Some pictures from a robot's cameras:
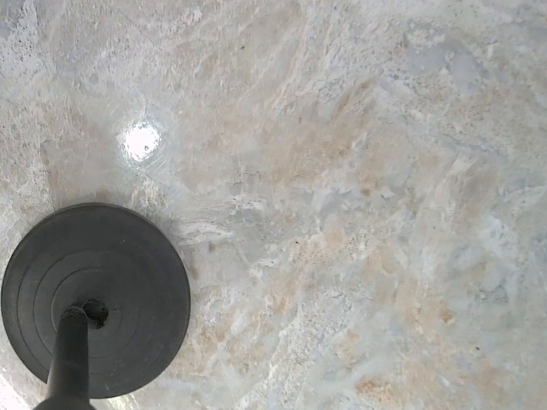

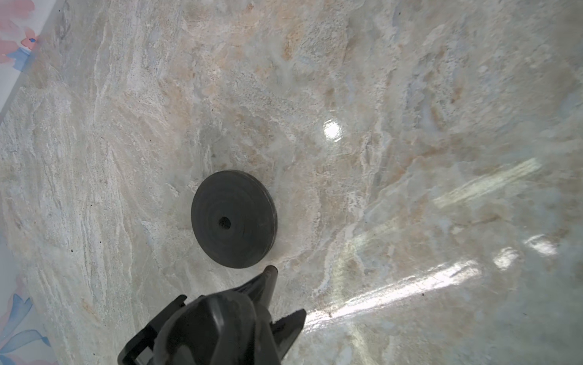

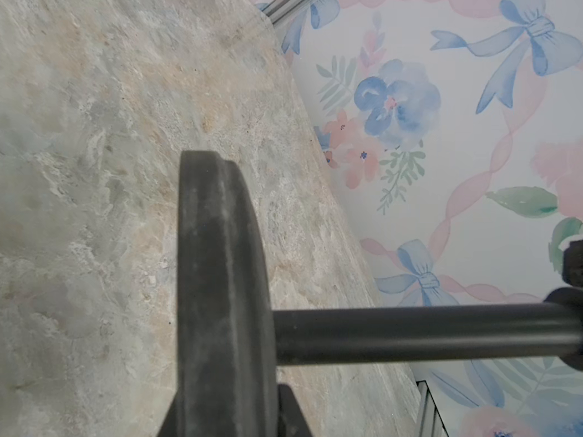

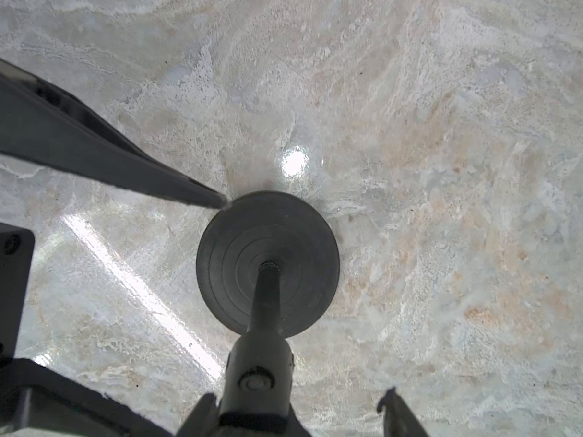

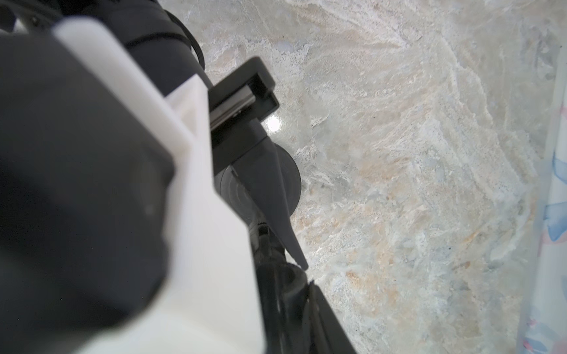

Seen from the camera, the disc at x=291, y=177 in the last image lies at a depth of 28.2 centimeters.
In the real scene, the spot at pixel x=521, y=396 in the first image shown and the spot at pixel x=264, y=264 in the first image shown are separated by 19.8 centimeters, point to point.
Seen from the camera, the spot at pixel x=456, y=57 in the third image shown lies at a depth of 66.2 centimeters.
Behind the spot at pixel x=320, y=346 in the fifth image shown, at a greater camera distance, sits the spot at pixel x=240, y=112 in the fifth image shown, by 3.2 centimeters.
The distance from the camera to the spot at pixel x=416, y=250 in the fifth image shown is 34.7 centimeters.
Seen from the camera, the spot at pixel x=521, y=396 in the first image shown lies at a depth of 34.7 centimeters.
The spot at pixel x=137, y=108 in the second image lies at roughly 33.4 centimeters from the camera.
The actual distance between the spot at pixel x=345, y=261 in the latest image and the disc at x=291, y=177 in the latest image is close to 15.1 centimeters.
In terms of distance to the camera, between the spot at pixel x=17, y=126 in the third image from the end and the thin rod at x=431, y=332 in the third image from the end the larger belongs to the spot at pixel x=17, y=126 in the third image from the end.
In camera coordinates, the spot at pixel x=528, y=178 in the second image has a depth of 23.7 centimeters.
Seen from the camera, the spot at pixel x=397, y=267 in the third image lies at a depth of 71.9 centimeters.
